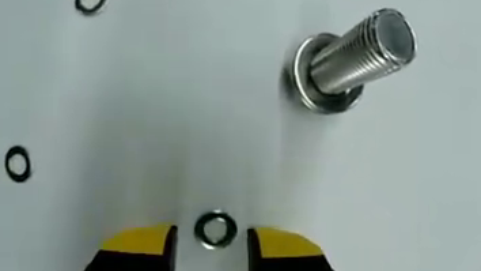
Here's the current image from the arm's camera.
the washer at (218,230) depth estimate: 4.9 in
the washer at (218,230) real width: 0.8 in
